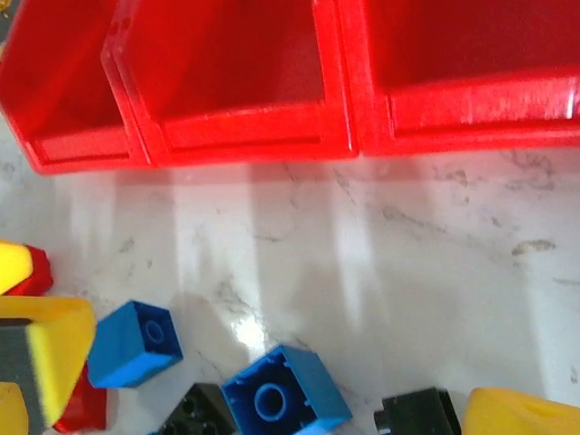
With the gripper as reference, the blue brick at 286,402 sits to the right.
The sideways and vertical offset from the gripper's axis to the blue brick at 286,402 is 1.5 cm to the right and 5.4 cm down.
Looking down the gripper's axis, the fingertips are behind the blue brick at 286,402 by 5.6 cm.
